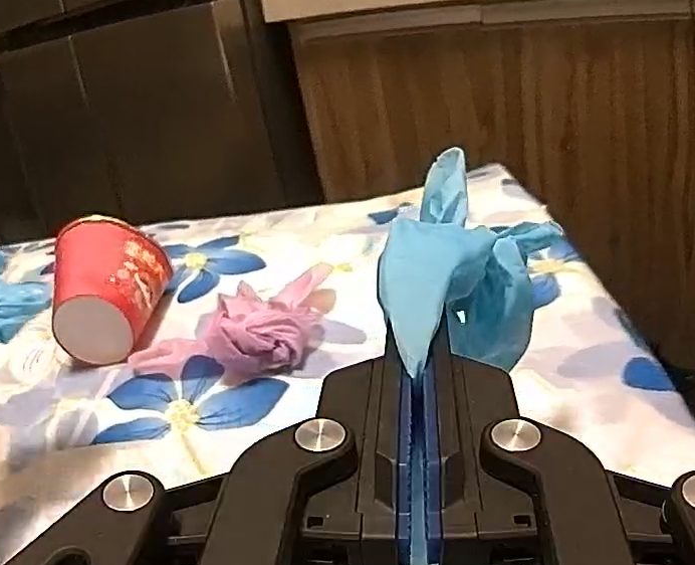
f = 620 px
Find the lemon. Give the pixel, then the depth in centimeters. Not in view
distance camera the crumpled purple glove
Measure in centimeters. Around 30.3 cm
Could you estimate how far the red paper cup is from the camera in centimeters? Around 32.9 cm
